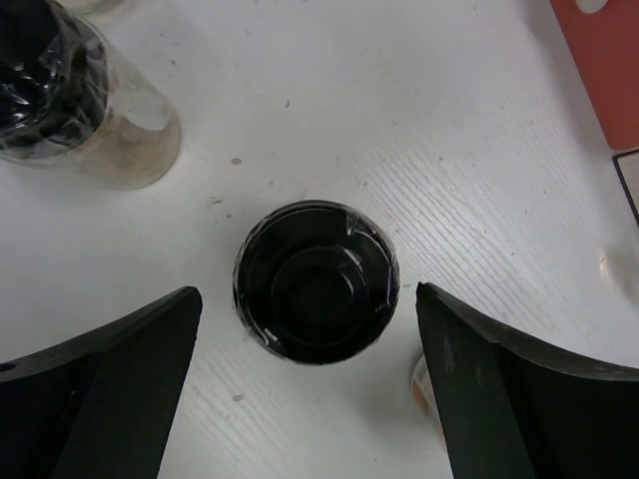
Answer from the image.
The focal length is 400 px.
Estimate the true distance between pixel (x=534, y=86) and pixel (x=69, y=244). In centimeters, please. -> 29.9 cm
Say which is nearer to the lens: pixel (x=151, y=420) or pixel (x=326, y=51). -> pixel (x=151, y=420)
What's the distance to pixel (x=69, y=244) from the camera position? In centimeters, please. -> 22.8 cm
